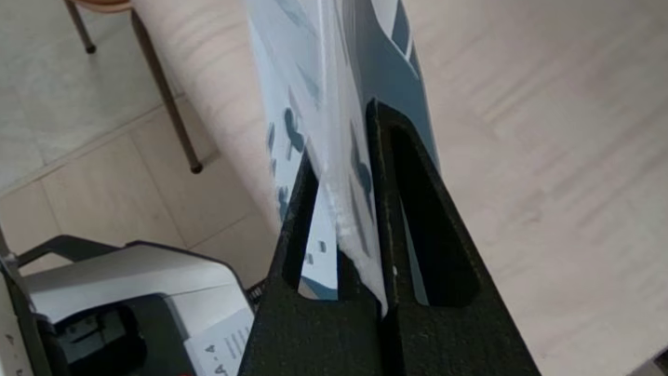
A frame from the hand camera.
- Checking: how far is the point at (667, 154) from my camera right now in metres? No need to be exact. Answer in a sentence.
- I'd say 0.32 m.
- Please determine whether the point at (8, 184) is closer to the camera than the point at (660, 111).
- no
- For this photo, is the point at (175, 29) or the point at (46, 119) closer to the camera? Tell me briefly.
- Should be the point at (175, 29).
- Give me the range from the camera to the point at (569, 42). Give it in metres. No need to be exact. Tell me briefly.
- Depth: 0.35 m.
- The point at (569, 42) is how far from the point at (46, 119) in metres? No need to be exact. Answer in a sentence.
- I get 1.21 m.
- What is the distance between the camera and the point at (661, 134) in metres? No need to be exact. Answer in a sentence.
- It's roughly 0.32 m from the lens.
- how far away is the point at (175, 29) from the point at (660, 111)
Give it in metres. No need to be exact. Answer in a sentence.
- They're about 0.29 m apart.
